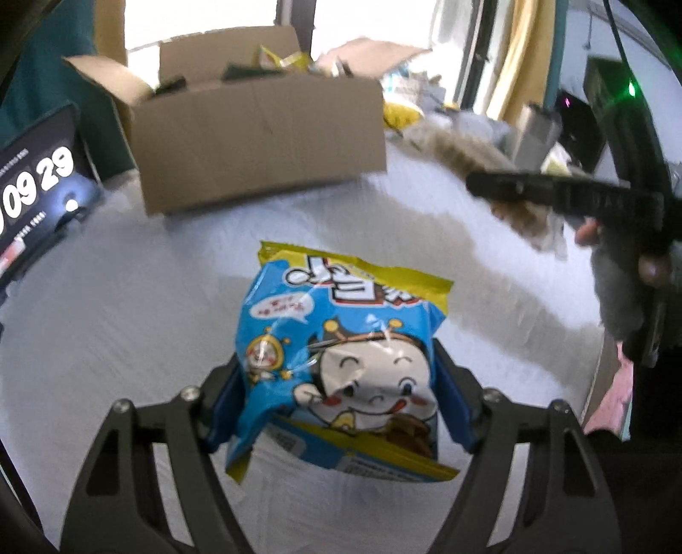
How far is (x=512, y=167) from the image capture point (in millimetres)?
159

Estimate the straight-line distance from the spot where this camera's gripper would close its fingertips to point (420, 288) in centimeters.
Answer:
5.1

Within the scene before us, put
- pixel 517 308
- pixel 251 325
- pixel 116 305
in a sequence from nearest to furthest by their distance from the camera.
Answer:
1. pixel 251 325
2. pixel 116 305
3. pixel 517 308

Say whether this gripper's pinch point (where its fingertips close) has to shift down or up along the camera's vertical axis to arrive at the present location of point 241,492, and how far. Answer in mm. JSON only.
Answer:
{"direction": "down", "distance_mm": 85}

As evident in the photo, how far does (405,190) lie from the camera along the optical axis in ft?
1.029

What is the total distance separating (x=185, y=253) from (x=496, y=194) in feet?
0.824

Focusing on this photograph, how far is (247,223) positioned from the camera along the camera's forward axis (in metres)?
0.244

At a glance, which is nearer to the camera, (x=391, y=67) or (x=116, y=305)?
(x=116, y=305)

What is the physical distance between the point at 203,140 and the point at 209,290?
0.423ft

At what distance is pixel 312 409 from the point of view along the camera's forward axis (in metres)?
0.069

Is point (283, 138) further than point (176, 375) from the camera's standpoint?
Yes

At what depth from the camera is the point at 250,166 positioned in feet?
0.705

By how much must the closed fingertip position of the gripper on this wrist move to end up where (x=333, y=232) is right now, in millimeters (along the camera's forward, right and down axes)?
(116, -5, -78)

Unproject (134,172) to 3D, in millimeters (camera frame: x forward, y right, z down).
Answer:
(306, -336, -171)

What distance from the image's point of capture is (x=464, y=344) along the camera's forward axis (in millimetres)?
180

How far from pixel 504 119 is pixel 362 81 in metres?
0.862

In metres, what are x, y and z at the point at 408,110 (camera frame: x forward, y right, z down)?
(0.405, 0.130, -0.312)

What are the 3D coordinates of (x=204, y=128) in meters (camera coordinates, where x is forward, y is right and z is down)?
(0.175, -0.114, -0.126)

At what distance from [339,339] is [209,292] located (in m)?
0.145

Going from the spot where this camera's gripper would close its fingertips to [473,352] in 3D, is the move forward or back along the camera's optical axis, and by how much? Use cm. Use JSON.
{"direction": "forward", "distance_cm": 4.5}

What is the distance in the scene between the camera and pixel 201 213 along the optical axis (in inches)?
9.77

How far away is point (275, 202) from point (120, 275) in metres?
0.181

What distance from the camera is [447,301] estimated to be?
0.206m

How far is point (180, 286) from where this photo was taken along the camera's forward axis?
186mm

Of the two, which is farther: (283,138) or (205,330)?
(283,138)

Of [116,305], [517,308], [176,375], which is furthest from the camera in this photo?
[517,308]

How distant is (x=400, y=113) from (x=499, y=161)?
0.322 m
